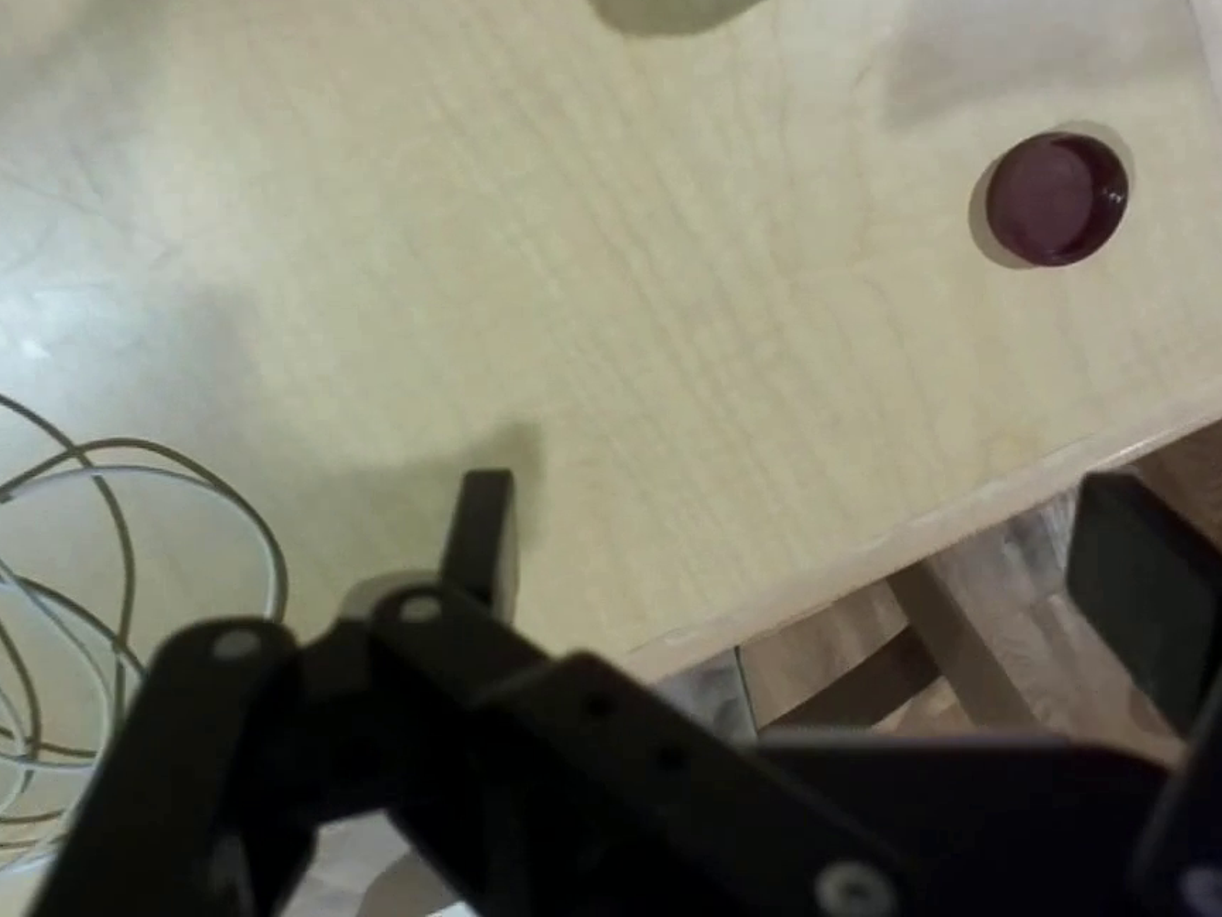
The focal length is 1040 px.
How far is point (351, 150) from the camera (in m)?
0.31
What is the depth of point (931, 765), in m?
0.09
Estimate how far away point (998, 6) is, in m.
0.30
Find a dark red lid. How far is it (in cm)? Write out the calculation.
Pixel: (1053, 198)
Edges: (985, 199), (1128, 199)
Span in the image = 1128 - 985 = 143 px
Real span ≈ 4.4 cm
Distance from the camera = focal length · real span / span in the image = 1040 · 4.4 / 143 = 32.0 cm
